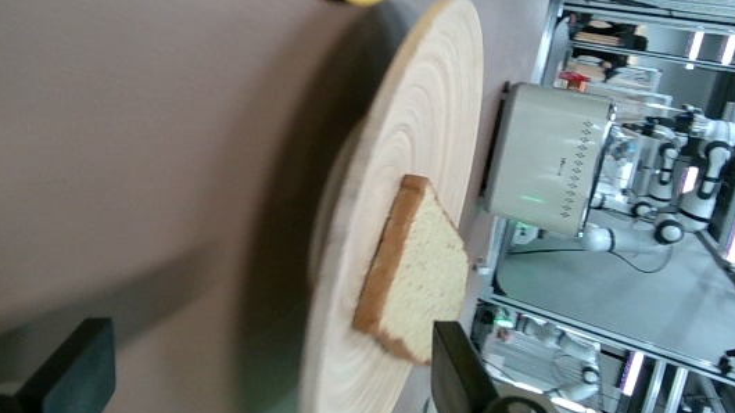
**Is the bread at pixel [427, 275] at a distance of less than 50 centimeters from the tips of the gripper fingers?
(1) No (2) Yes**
(2)

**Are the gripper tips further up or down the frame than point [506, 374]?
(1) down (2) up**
(2)

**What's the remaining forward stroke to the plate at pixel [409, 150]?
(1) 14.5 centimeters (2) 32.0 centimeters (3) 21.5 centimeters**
(1)

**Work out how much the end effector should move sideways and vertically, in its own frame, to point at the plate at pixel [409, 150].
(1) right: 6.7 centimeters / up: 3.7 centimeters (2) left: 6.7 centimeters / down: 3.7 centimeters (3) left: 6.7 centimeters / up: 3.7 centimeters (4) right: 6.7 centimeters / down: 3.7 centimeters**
(1)

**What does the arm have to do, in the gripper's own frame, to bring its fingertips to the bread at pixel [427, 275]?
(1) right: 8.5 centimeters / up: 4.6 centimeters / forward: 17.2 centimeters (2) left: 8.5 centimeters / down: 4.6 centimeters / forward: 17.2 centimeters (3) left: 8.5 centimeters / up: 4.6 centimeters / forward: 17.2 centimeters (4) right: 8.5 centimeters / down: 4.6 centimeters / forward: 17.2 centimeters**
(4)

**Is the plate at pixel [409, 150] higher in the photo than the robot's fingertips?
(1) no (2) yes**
(2)

